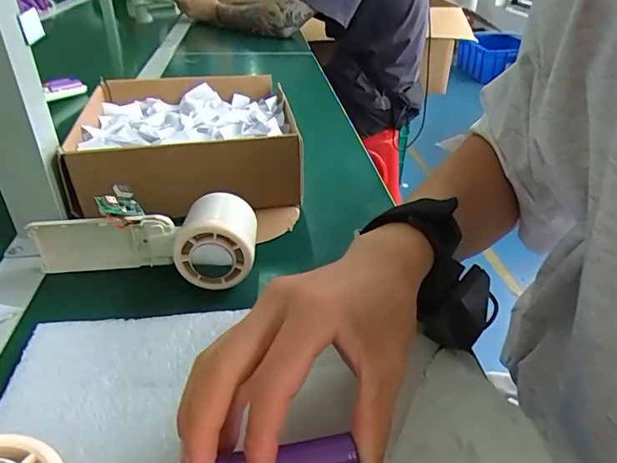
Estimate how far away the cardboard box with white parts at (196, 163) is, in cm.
48.2
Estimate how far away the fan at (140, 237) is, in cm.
35.2
